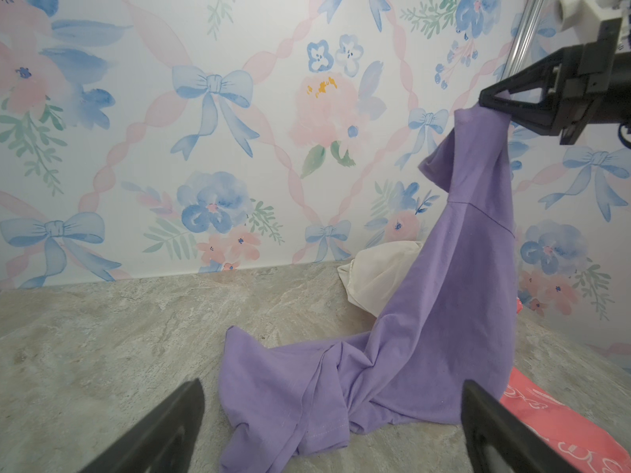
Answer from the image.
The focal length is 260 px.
farther one between pixel (x=248, y=17) and pixel (x=28, y=351) = pixel (x=248, y=17)
dist pixel (x=177, y=359) to pixel (x=251, y=411) = 0.164m
d(pixel (x=316, y=152), pixel (x=28, y=351)) = 0.595m
